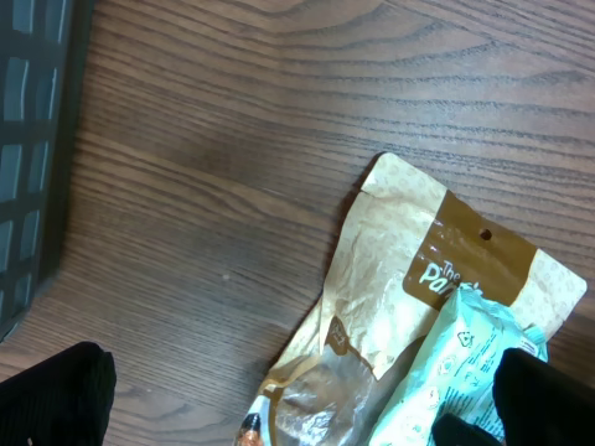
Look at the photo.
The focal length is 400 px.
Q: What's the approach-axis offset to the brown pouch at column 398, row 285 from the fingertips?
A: 11.1 centimetres more.
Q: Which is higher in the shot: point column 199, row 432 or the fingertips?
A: The fingertips are higher in the shot.
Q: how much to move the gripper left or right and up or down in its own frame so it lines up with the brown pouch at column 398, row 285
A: It's 5.5 centimetres to the right and 5.4 centimetres down in the gripper's frame.
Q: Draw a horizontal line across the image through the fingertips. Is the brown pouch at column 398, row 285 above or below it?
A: The brown pouch at column 398, row 285 appears above the fingertips in the image.
